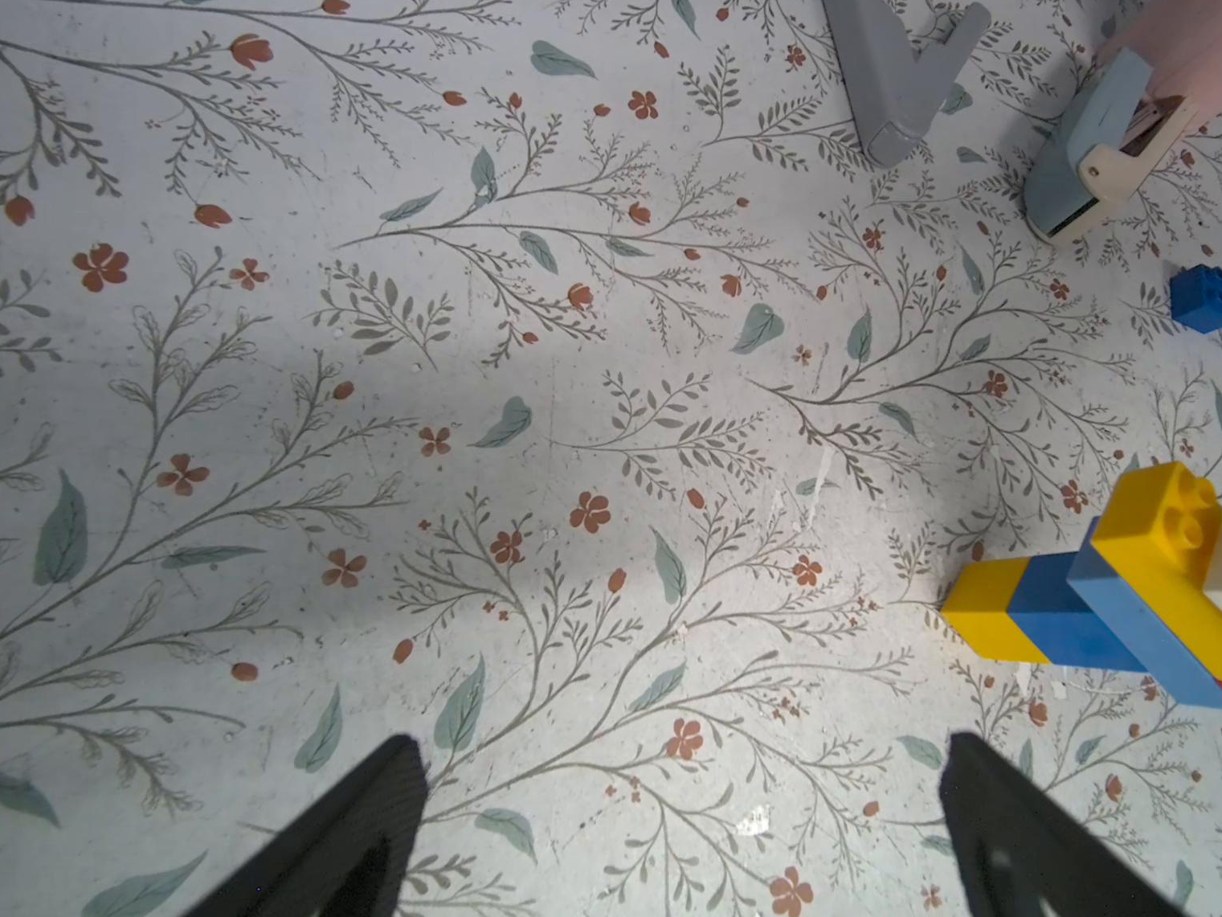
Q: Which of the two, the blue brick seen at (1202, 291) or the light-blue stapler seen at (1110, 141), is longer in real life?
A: The light-blue stapler.
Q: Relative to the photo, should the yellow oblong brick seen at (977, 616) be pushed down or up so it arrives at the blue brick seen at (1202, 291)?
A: Up.
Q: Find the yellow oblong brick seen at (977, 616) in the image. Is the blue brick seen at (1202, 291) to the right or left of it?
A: Right.
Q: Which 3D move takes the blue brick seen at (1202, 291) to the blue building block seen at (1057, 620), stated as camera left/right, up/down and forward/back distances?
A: Left 19.7 cm, down 16.4 cm, back 14.3 cm.
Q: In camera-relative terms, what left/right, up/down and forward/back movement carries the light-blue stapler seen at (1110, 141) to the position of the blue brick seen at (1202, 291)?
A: Right 8.2 cm, down 8.0 cm, forward 2.6 cm.
